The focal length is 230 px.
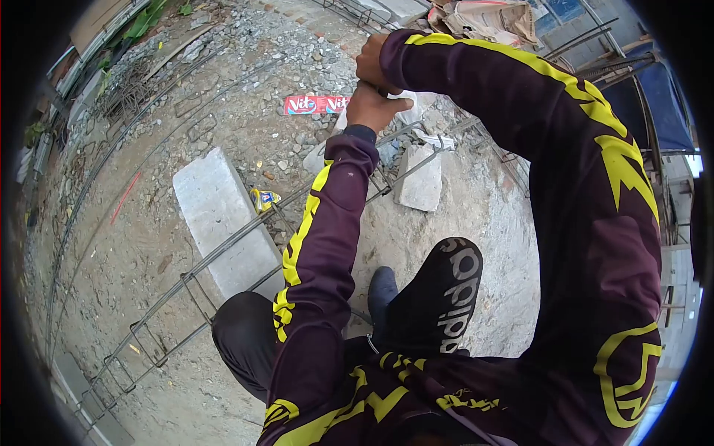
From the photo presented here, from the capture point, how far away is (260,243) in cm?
44.2

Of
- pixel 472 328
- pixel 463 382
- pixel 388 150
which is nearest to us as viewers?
pixel 463 382

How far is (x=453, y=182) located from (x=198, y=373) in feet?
3.69

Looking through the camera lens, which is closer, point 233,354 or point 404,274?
point 233,354

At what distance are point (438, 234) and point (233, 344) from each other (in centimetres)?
69.6

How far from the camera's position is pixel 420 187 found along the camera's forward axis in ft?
2.32

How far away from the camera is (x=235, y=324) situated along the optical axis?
0.27 meters

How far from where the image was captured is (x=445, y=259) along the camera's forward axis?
0.38 m

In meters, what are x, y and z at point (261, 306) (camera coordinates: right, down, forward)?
(-0.150, 0.118, 0.311)

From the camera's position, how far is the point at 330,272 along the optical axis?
0.28m

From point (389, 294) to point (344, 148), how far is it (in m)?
0.53

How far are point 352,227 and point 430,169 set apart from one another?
512 mm

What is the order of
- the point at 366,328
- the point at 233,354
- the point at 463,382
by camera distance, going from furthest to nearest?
1. the point at 366,328
2. the point at 233,354
3. the point at 463,382

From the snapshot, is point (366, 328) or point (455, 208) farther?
point (455, 208)

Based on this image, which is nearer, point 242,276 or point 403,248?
point 242,276

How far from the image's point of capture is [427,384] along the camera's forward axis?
184 millimetres

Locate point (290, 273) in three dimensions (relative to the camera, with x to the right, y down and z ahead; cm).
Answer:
(-8.6, 5.5, 27.5)

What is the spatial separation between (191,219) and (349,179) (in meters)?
0.38

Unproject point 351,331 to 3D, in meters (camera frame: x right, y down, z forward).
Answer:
(-0.026, 0.320, 0.664)

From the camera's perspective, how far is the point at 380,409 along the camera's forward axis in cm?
17.1

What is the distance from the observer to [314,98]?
0.68 meters

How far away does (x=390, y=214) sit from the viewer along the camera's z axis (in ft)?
2.42

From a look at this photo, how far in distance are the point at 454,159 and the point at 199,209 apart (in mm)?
827
